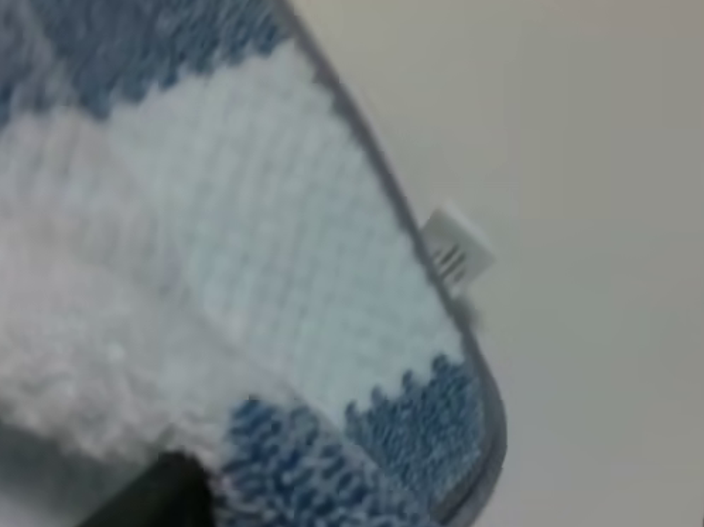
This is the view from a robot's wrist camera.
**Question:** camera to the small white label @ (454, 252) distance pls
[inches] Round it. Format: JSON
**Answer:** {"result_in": 9}

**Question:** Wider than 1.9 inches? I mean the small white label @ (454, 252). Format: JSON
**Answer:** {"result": false}

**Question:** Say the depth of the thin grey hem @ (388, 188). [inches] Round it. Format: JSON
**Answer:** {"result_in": 9}

